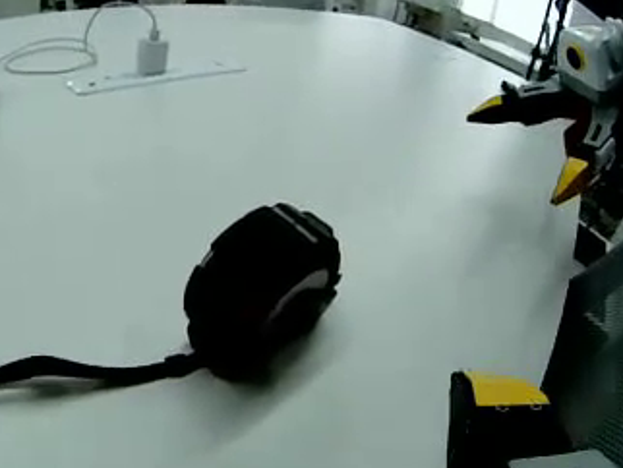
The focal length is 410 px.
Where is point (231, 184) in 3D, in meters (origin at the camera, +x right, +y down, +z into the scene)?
(-0.074, -0.045, 0.374)

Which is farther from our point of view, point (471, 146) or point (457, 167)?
point (471, 146)

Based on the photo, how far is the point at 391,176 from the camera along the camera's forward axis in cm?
46.5

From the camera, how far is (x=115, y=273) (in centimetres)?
25.5

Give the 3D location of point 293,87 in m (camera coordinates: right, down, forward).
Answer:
(-0.025, -0.233, 0.635)

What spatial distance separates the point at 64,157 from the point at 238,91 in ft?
0.977

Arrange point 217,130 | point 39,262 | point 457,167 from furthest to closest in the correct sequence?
point 457,167, point 217,130, point 39,262

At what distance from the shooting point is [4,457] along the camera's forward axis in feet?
0.457

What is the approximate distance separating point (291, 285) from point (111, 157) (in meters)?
0.262

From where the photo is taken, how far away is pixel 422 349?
0.912ft

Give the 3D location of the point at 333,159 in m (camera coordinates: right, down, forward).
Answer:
(0.026, -0.083, 0.463)

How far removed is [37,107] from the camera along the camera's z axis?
400mm

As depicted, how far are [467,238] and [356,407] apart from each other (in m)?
0.237

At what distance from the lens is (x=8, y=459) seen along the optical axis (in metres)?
0.140

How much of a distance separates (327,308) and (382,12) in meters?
5.938

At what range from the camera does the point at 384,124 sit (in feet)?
1.966

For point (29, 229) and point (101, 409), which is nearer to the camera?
point (101, 409)

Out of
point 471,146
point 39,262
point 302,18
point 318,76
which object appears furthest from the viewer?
point 302,18

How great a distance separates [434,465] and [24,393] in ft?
0.759

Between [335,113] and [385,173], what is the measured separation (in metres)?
0.166

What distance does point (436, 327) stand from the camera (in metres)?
0.298

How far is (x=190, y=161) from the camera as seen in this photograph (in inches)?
15.22

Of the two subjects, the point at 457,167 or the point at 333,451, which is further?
the point at 457,167
